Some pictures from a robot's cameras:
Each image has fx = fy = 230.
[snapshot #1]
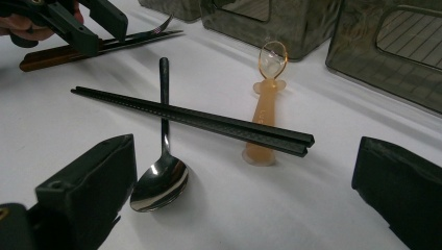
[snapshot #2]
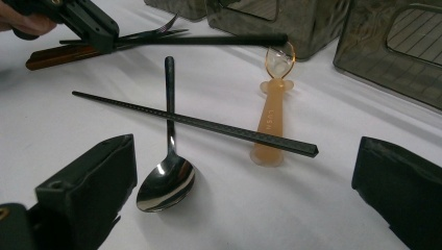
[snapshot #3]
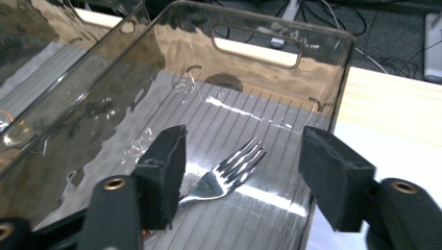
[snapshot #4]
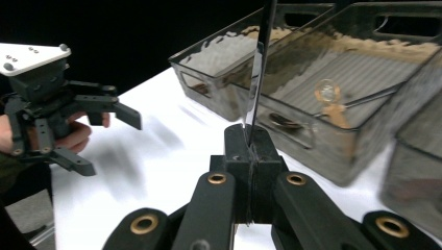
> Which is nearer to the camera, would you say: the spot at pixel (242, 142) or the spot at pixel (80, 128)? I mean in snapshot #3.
the spot at pixel (80, 128)
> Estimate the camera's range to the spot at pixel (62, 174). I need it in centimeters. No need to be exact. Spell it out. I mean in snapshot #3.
fifteen centimetres
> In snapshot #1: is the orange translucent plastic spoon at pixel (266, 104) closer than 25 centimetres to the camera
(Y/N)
Y
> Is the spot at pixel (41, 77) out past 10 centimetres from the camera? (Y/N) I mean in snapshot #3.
Y
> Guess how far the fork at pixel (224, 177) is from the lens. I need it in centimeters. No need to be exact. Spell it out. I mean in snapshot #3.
nineteen centimetres
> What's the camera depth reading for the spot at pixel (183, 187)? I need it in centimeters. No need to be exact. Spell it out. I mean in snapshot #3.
nineteen centimetres
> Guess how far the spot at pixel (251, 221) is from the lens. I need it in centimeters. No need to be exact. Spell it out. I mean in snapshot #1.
thirteen centimetres
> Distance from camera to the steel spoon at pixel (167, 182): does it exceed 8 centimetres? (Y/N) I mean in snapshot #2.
Y
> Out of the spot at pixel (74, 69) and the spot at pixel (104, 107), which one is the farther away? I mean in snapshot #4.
the spot at pixel (74, 69)
